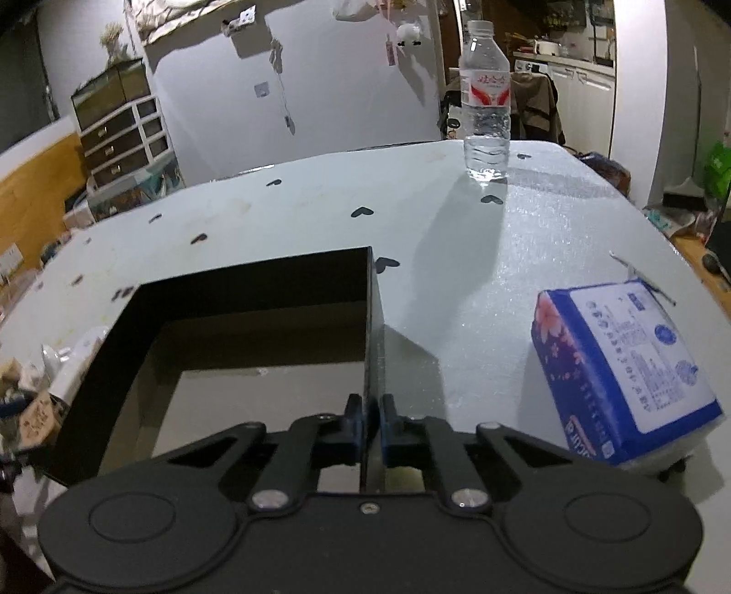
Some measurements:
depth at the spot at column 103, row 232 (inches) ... 22.7
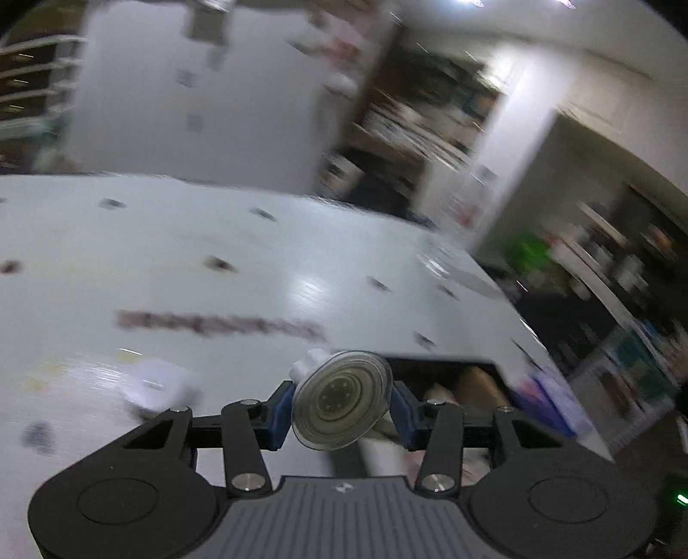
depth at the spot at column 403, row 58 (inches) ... 97.5
